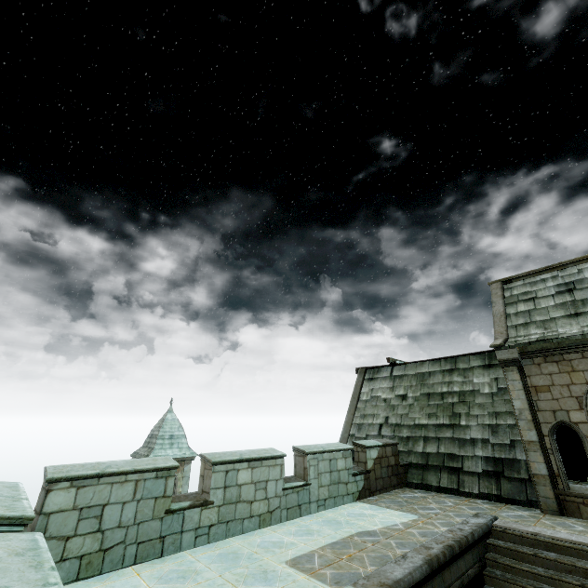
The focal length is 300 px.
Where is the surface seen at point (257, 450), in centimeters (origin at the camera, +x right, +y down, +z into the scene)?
(-107, 457, 860)

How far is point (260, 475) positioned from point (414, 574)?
4092mm

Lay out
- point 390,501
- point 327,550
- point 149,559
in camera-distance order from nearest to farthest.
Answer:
1. point 149,559
2. point 327,550
3. point 390,501

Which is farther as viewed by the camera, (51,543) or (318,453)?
(318,453)

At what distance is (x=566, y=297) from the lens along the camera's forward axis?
35.1 feet

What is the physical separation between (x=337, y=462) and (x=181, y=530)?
5328mm

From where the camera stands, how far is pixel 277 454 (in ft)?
27.9

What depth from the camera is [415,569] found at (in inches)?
209

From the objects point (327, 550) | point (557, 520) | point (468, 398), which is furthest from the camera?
point (468, 398)

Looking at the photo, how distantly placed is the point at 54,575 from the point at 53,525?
4.71 metres

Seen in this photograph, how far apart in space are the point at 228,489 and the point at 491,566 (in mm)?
6665

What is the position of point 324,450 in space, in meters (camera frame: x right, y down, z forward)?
(0.99, 5.17, 9.73)

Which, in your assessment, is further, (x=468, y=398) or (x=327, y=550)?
(x=468, y=398)

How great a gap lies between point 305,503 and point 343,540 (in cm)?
206

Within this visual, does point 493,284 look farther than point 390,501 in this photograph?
Yes

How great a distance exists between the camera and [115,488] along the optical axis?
5837 mm

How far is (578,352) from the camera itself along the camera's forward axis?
9.14 meters

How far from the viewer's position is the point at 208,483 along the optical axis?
7.11m

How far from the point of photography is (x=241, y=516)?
288 inches

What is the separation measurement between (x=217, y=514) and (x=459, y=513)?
7054mm

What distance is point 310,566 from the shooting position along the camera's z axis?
565 centimetres

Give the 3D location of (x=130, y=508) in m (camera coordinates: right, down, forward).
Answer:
(-3.26, 4.30, 5.91)

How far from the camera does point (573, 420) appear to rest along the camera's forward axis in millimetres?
8833
